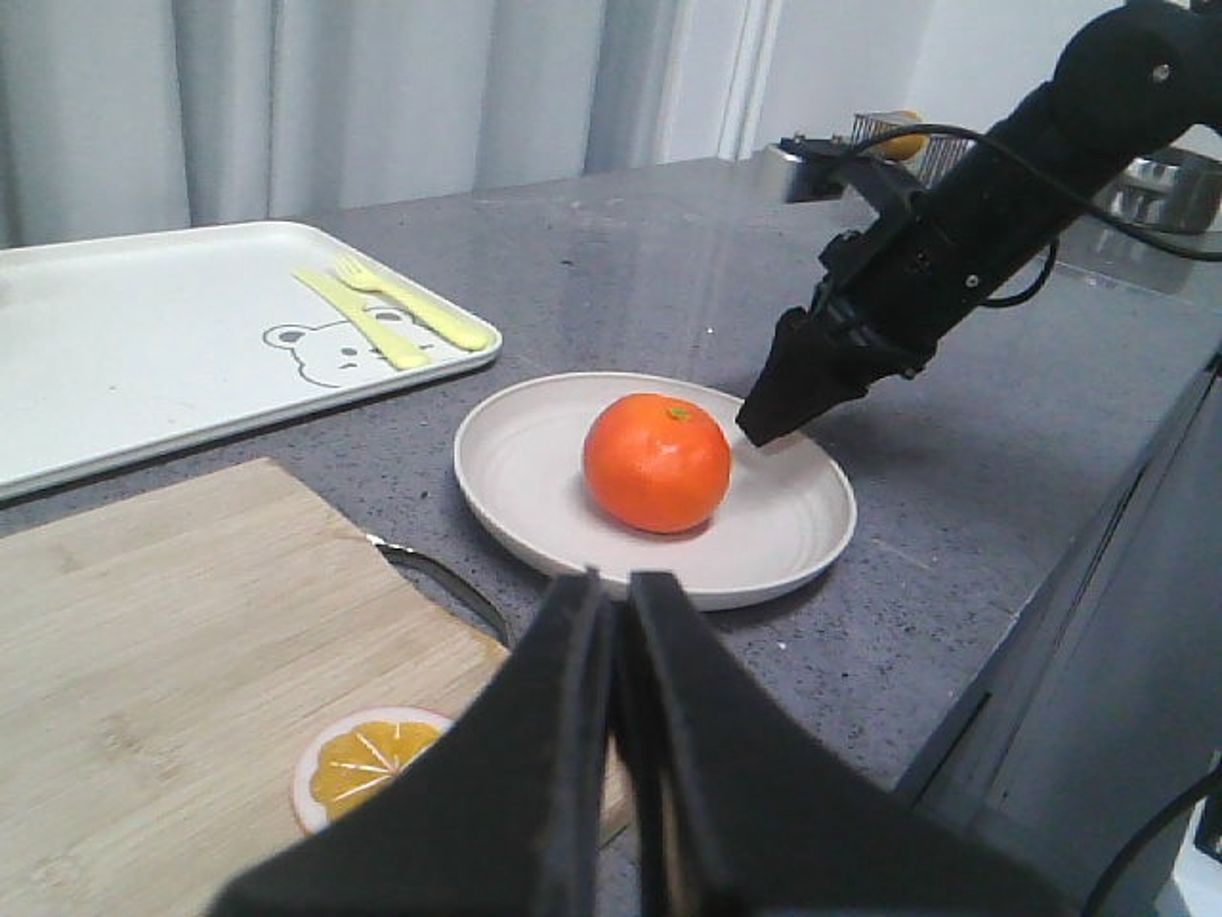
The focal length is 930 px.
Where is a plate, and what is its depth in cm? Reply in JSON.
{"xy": [783, 524], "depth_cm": 46.9}
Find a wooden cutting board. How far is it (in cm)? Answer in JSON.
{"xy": [197, 621], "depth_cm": 34.1}
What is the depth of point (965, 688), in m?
0.395
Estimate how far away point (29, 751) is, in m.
0.285
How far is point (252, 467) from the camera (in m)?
0.429
